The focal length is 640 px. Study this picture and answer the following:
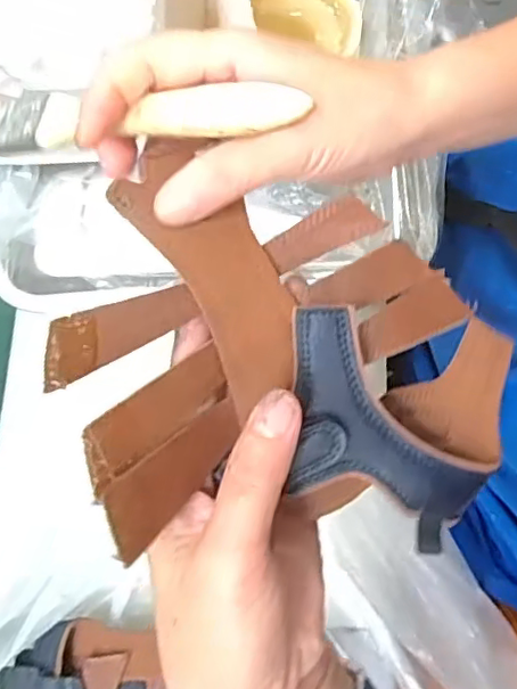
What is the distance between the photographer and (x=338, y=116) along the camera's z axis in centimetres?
21.6

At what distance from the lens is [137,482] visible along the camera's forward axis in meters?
0.225

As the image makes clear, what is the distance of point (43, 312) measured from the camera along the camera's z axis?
44.4 cm

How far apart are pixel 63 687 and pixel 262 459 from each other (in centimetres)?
27.1

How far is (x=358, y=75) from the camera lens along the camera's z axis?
0.223m

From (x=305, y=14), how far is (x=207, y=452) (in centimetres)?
29.8

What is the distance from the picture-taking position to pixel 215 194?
225 mm

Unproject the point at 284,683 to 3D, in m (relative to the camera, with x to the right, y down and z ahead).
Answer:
(0.012, 0.103, 0.240)

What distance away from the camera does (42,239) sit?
1.408ft

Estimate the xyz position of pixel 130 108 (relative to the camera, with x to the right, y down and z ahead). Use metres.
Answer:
(-0.045, -0.086, 0.228)

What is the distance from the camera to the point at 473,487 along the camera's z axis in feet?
0.828

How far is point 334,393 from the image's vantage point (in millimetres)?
238

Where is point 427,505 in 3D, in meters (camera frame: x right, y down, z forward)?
(0.064, 0.055, 0.247)

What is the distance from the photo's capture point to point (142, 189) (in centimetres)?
23.4
